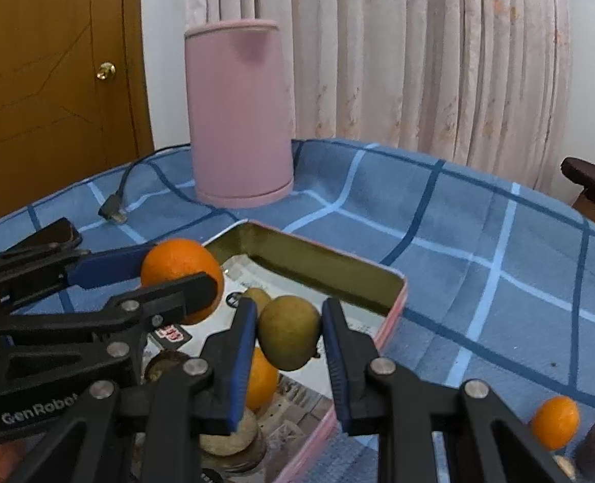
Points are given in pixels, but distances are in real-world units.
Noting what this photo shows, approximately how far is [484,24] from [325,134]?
41.24 inches

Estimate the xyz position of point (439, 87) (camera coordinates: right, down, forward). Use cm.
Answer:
(61.6, -65.2, 112.5)

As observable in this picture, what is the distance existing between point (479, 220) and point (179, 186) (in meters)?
0.400

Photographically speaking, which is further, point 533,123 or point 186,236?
point 533,123

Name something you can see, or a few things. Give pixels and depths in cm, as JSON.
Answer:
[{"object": "green-brown round fruit", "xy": [289, 332], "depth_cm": 10.8}]

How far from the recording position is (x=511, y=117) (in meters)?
1.407

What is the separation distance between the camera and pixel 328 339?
0.098 m

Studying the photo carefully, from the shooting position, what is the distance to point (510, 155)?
61.06 inches

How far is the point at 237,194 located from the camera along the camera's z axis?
0.376 metres

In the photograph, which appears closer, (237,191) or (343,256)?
(343,256)

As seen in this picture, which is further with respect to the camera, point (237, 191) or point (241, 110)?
point (237, 191)

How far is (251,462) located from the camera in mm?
128

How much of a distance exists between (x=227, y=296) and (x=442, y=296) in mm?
182

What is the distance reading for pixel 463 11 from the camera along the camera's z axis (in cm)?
96.9

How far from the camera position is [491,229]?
29.9 centimetres

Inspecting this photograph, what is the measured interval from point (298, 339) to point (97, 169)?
3.652 ft

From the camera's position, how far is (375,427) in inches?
2.61

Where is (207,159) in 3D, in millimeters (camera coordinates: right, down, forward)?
(-111, -100, 366)
